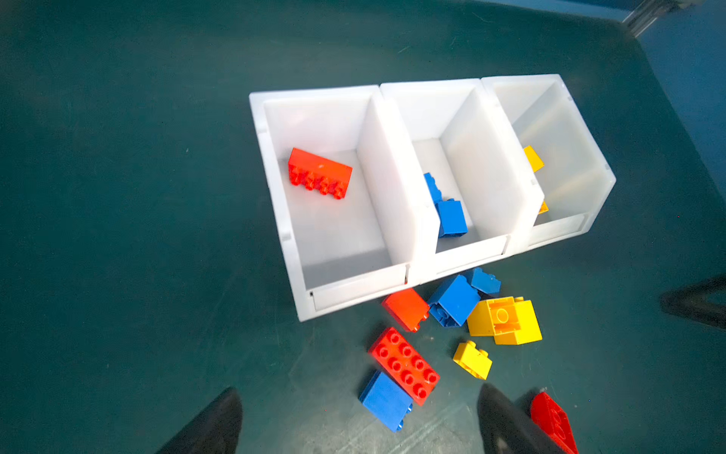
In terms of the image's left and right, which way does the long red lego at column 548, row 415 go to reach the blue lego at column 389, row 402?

Left

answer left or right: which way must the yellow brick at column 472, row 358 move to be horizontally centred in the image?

Left

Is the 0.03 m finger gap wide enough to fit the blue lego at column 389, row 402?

No

